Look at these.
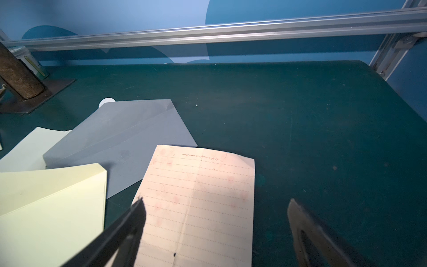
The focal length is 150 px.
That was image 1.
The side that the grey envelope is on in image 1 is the left.
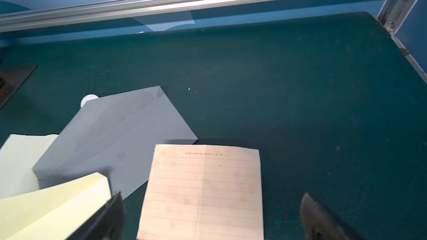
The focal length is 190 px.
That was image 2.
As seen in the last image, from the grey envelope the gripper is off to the right.
